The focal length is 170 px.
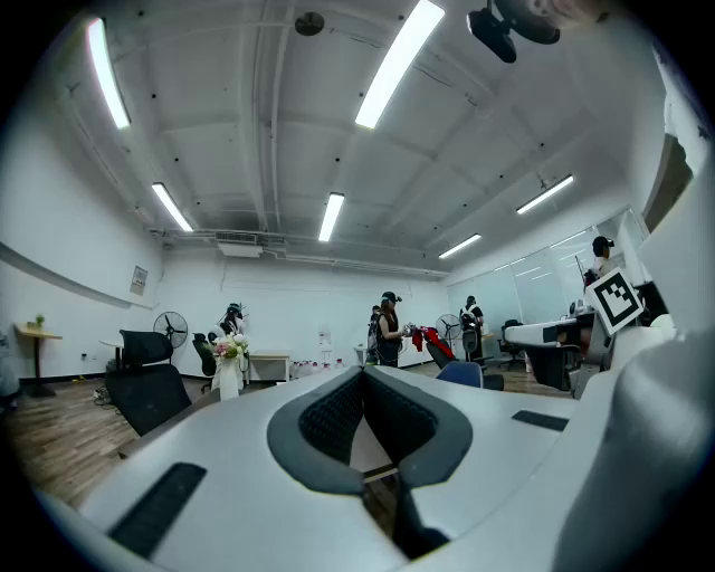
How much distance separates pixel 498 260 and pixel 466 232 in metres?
1.22

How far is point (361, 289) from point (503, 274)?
3.71 m

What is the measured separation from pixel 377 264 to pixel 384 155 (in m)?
2.37

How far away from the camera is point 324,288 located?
12.957 ft

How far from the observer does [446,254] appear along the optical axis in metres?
4.00

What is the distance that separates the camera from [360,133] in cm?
188.8

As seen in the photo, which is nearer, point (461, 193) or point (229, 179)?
point (229, 179)

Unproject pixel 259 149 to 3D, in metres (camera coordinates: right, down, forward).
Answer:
(-1.347, -1.861, 1.739)

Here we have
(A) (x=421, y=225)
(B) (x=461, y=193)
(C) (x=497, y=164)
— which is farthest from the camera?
(A) (x=421, y=225)

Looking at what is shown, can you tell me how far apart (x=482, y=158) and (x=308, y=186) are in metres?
3.16

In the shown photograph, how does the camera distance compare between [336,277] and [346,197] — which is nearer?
[346,197]

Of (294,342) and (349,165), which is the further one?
(294,342)

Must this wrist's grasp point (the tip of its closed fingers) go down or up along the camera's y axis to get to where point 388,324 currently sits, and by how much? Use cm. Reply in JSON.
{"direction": "down", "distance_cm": 44.0}

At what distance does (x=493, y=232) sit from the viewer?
3.84 metres

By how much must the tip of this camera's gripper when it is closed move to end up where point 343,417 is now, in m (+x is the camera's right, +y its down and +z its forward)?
(-0.016, 0.020, -0.030)

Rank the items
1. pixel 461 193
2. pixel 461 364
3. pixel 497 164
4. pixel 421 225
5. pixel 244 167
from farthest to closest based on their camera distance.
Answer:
pixel 421 225
pixel 461 193
pixel 497 164
pixel 244 167
pixel 461 364

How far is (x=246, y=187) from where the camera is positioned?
230.0cm

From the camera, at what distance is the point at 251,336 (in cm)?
307.9

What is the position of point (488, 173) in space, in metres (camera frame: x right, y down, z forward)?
(2.569, -2.206, 2.482)

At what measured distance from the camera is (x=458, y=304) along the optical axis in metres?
4.70

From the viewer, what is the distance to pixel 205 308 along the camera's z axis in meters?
2.85

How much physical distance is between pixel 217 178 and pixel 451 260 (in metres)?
6.26

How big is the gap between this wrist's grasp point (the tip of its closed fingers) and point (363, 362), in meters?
3.86

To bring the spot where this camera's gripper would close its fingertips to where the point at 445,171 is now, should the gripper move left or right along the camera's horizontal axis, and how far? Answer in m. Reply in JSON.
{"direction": "right", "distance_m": 1.584}

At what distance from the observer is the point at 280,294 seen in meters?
3.57

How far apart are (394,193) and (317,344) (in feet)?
11.60

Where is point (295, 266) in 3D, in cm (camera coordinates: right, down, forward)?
(-149.9, -44.8, 386.9)
